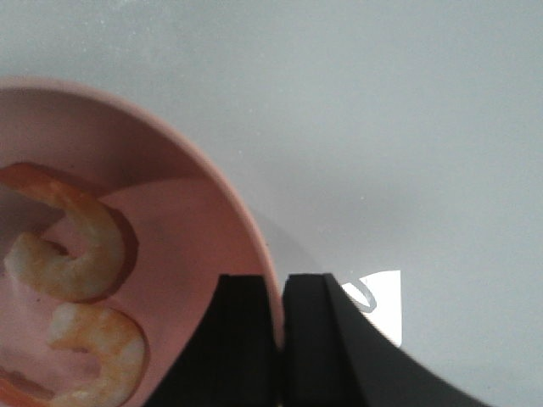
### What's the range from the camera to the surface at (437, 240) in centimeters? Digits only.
17.4

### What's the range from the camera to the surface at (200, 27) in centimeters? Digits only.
16.8

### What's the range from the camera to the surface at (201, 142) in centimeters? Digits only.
17.1

